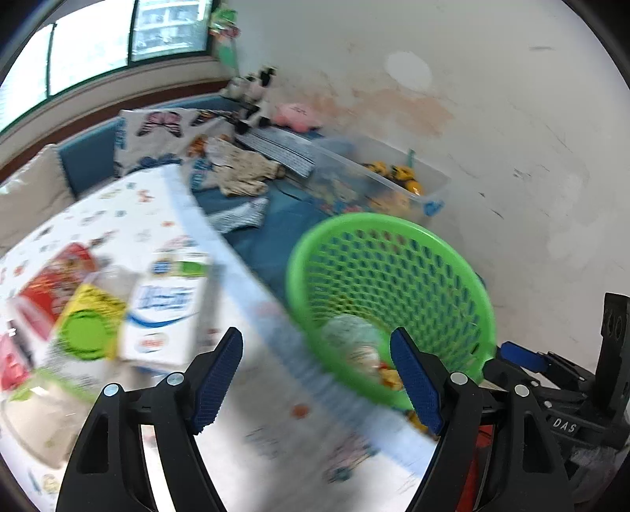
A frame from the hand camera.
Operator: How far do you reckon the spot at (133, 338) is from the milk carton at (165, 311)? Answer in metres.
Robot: Approximately 0.035 metres.
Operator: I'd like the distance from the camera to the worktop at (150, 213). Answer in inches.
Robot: Approximately 11.9 inches.
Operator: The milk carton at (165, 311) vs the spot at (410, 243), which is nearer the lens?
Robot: The milk carton at (165, 311).
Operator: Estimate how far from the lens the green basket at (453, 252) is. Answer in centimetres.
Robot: Approximately 32.6 centimetres.
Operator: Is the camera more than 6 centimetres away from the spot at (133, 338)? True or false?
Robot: True.
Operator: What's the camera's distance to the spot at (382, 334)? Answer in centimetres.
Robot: Approximately 47.8 centimetres.
